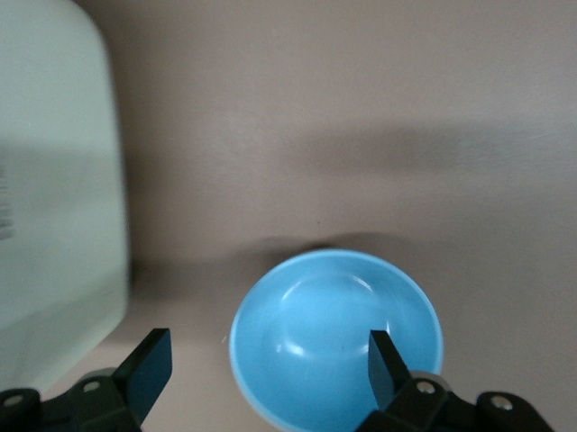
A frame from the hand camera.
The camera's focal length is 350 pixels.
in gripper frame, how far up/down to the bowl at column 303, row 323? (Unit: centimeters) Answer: Down: 2.3 cm.
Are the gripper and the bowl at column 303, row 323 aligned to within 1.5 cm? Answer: No.
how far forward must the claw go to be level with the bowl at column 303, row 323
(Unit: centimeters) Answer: 9.3 cm.
